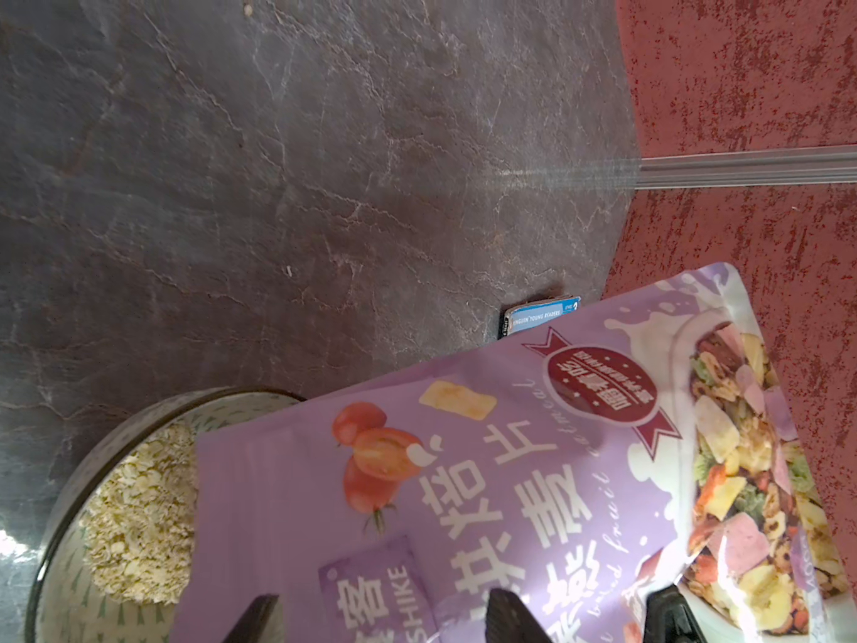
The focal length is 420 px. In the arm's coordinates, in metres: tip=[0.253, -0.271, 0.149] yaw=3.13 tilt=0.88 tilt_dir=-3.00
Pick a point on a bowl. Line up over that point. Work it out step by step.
Bowl: at (94, 637)
Where the gripper would land: (385, 614)
Error right in the image ≈ -0.037 m
Error up in the image ≈ -0.046 m
Image right, in the arm's axes = (cos(yaw), sin(yaw)) = (cos(3.13), sin(3.13)) = (-1.000, 0.012)
Image up, in the arm's axes = (-sin(yaw), cos(yaw)) = (-0.012, -1.000)
Move = error right · image right + error up · image up = -0.037 · (-1.000, 0.012) + (-0.046) · (-0.012, -1.000) = (0.038, 0.046) m
Goal = tip + move = (0.253, -0.271) + (0.038, 0.046) = (0.291, -0.225) m
Length of the move = √(0.038² + 0.046²) = 0.060 m
Lined up before the move (within 0.02 m)? 0.060 ≥ 0.02, so no
